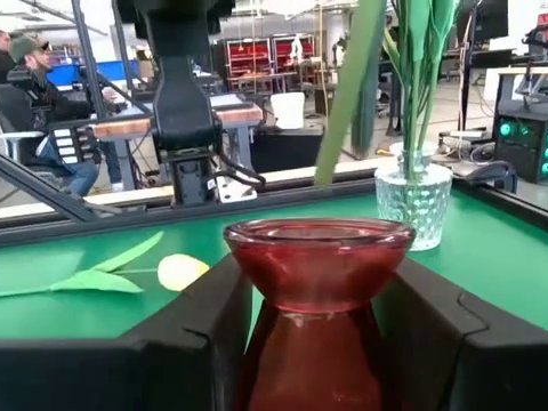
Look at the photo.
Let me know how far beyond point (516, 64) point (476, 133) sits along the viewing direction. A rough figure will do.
0.6 meters
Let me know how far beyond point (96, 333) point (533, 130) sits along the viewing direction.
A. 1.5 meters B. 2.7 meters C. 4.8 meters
B
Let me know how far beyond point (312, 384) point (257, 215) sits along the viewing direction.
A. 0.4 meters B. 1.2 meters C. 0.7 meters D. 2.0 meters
A
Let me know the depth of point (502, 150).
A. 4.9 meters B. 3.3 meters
B
